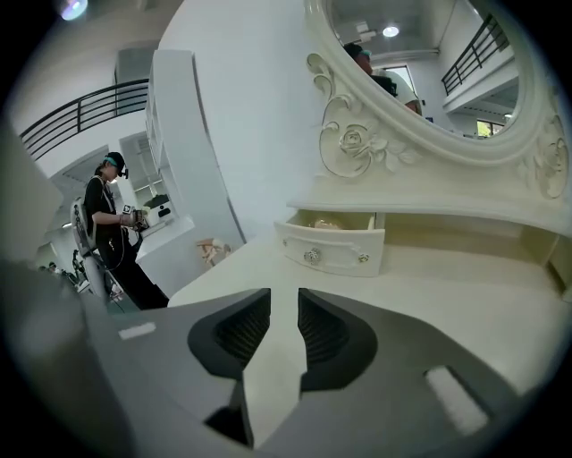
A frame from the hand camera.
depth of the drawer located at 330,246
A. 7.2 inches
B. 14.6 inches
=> A
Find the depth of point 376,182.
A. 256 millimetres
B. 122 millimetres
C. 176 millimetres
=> A
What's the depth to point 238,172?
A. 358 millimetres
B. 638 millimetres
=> B
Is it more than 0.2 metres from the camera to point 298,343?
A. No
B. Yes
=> A
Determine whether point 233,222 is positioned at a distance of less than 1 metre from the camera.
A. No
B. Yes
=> B
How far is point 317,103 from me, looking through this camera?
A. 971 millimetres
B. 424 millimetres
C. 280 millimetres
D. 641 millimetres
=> C
